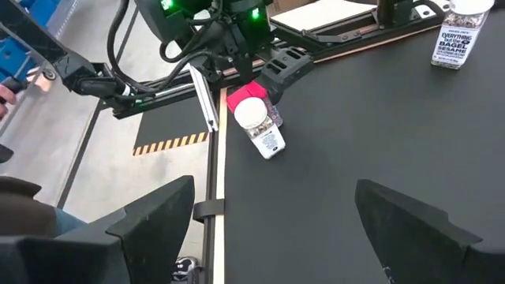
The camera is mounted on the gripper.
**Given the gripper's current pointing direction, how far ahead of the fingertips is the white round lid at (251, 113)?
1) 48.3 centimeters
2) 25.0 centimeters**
2)

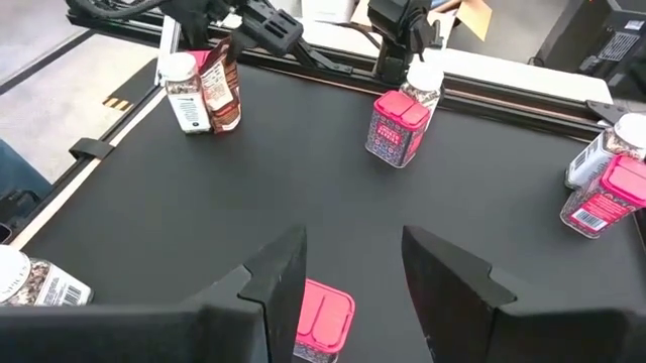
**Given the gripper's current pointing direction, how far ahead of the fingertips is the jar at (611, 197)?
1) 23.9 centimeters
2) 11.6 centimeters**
1)

